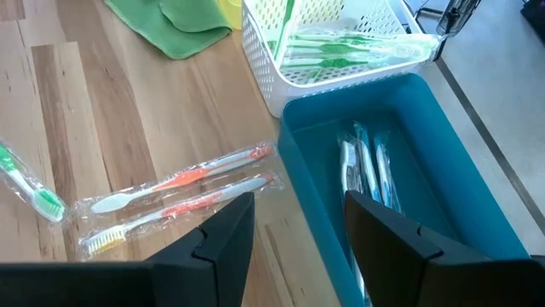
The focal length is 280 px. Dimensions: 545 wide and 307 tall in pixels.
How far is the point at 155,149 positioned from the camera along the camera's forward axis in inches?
11.45

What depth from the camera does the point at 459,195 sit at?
316 millimetres

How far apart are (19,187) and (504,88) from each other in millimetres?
2278

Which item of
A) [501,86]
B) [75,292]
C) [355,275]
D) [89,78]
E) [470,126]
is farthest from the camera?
[501,86]

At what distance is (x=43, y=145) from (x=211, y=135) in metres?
0.162

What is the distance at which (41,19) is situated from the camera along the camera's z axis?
0.314 metres

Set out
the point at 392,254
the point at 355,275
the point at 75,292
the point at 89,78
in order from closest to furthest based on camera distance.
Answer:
the point at 75,292 → the point at 392,254 → the point at 355,275 → the point at 89,78

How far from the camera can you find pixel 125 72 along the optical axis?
1.031 ft

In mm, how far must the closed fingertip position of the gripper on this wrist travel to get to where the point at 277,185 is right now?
198

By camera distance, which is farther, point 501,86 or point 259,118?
point 501,86

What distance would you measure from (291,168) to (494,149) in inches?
68.19

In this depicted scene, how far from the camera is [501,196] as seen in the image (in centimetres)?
144.5

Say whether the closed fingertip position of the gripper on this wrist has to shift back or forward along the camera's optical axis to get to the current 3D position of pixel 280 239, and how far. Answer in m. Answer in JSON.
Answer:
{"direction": "forward", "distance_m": 0.178}

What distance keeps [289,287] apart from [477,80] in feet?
6.468

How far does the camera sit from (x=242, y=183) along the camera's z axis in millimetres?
293

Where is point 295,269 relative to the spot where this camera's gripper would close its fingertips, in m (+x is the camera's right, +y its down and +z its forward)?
(0.007, 0.099, 0.170)

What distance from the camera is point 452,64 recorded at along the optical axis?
5.581 ft

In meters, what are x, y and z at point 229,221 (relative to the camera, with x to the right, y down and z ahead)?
(-0.014, 0.019, 0.077)

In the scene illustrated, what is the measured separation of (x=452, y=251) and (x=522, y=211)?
188.1cm

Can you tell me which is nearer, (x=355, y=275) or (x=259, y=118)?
(x=355, y=275)

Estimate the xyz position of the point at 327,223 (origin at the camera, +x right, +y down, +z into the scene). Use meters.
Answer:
(0.043, 0.061, 0.240)

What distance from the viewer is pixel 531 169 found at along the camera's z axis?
1554mm

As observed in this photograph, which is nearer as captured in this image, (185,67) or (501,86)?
(185,67)

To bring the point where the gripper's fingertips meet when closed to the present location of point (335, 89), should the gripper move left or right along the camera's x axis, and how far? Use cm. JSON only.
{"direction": "right", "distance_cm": 4.9}

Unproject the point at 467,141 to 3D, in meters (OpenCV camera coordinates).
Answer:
(1.045, -0.066, 1.514)

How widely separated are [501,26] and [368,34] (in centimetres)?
234.0

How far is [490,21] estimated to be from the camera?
194.4 cm
